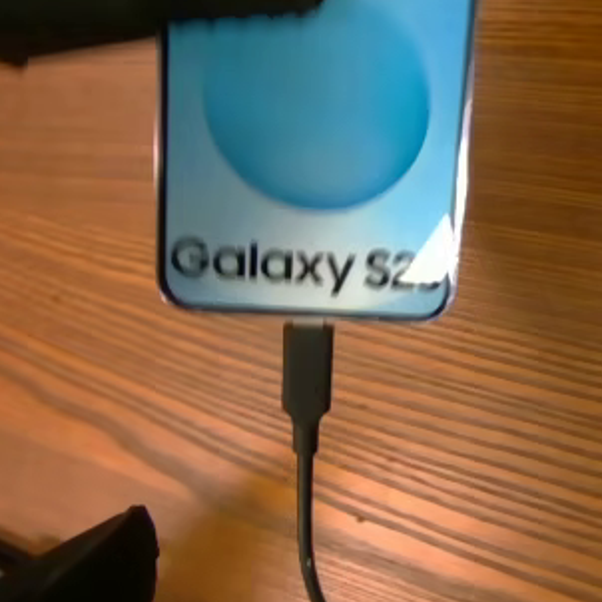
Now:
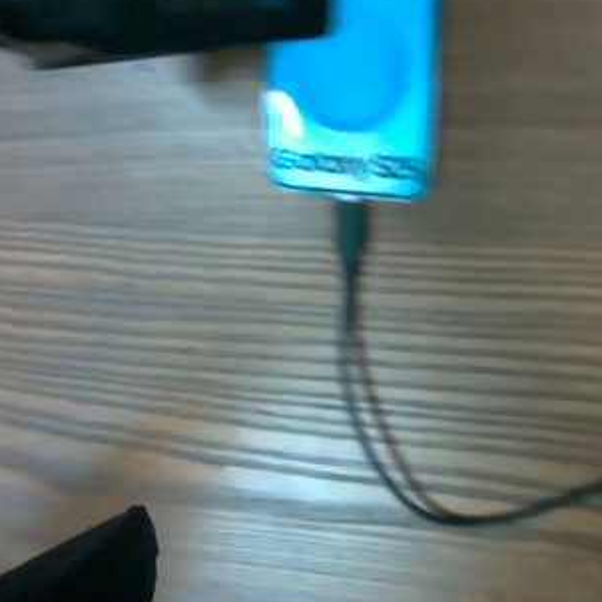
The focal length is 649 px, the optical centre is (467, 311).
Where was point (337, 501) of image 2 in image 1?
[472, 582]
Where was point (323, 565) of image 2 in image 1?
out of view
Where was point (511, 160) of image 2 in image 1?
out of view
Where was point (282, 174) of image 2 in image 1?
moved
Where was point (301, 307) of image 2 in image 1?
[479, 390]
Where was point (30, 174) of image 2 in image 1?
hidden
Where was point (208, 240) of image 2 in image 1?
hidden
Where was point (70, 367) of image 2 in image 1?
[249, 398]
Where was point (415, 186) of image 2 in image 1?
moved
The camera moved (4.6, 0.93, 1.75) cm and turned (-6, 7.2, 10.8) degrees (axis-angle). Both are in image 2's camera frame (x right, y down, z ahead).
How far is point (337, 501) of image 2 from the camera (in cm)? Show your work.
Same point in image 1: (472, 582)
Lens distortion: small
With the camera's turn undone = (472, 582) rotated by (6, -7.2, -10.8) degrees = (435, 508)
Shift in x = 435 - 337 = 98 px
Pixels from centre = 435 - 467 = -32 px
Depth = (focal length × move right - pixels from centre × move ahead) / shift = (649 × 4.6 - (-32) × 1.75) / 98 = (2985.4 - (-56)) / 98 = 3041.4 / 98 = 31.0 cm
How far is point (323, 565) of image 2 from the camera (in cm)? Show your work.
Same point in image 1: out of view, so can't triangulate
Depth ≈ 33.0 cm
